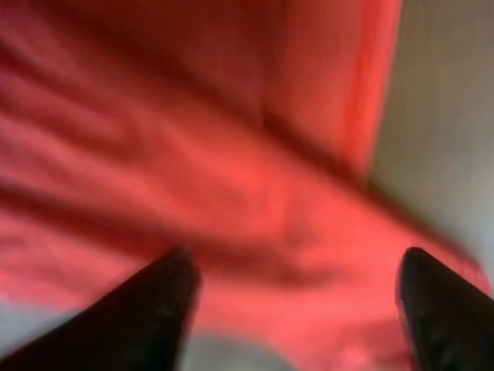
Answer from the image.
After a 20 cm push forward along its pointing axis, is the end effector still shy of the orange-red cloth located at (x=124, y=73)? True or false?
false

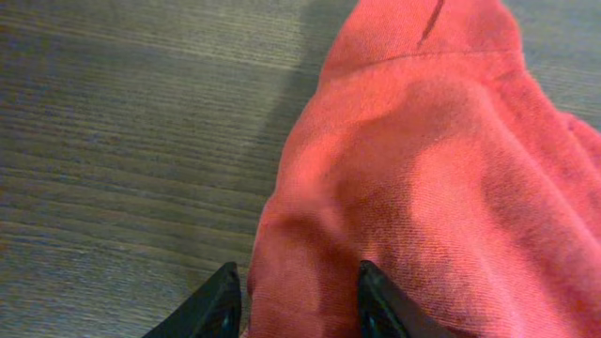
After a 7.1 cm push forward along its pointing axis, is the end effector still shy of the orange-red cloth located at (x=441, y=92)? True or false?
false

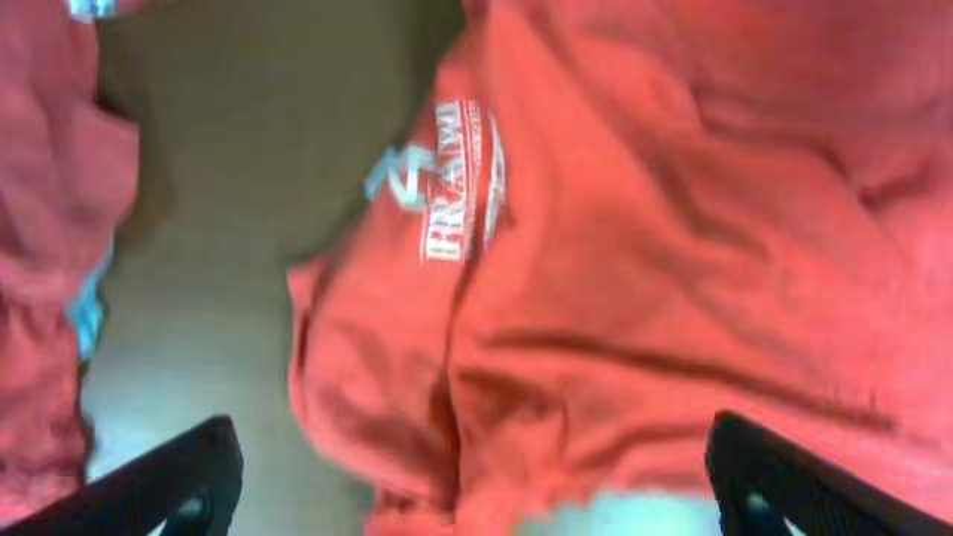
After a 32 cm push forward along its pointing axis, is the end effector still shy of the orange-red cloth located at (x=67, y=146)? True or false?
false

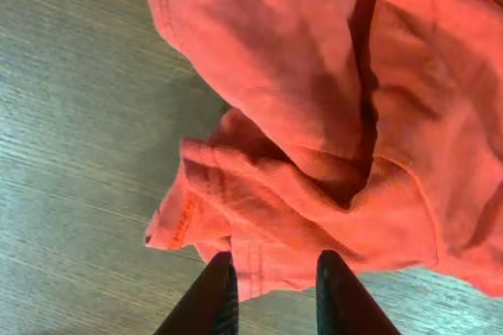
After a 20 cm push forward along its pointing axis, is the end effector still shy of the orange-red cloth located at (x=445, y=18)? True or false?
false

